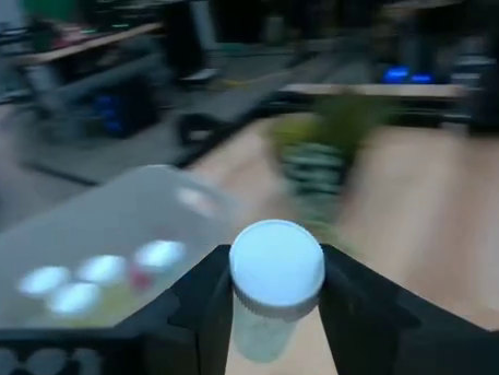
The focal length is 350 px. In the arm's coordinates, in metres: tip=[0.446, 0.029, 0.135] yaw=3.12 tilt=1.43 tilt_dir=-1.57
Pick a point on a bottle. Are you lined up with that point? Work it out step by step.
Bottle: at (275, 262)
Where the gripper would land if it went straight down: (279, 262)
Error right in the picture ~ -0.001 m
Error up in the picture ~ -0.013 m
Picture right, in the arm's axes = (cos(yaw), sin(yaw)) = (cos(3.12), sin(3.12)) = (-1.000, 0.022)
Picture up, in the arm's axes = (-sin(yaw), cos(yaw)) = (-0.022, -1.000)
Move = error right * picture right + error up * picture up = -0.001 * (-1.000, 0.022) + (-0.013) * (-0.022, -1.000) = (0.001, 0.013) m
Goal = tip + move = (0.446, 0.029) + (0.001, 0.013) = (0.447, 0.042) m
Distance to move = sqrt(0.001**2 + 0.013**2) = 0.013 m
Lined up (within 0.02 m)? 0.013 < 0.02, so yes
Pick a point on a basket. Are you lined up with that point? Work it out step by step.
Basket: at (59, 274)
Where the gripper would land if it went straight down: (279, 262)
Error right in the picture ~ -0.163 m
Error up in the picture ~ 0.115 m (measured parallel to the ground, though from here the point appears below the landing spot)
Picture right, in the arm's axes = (cos(yaw), sin(yaw)) = (cos(3.12), sin(3.12)) = (-1.000, 0.022)
Picture up, in the arm's axes = (-sin(yaw), cos(yaw)) = (-0.022, -1.000)
Move = error right * picture right + error up * picture up = -0.163 * (-1.000, 0.022) + 0.115 * (-0.022, -1.000) = (0.160, -0.119) m
Goal = tip + move = (0.446, 0.029) + (0.160, -0.119) = (0.606, -0.090) m
Distance to move = sqrt(0.160**2 + (-0.119)**2) = 0.199 m
Lined up (within 0.02 m)? 0.199 >= 0.02, so no
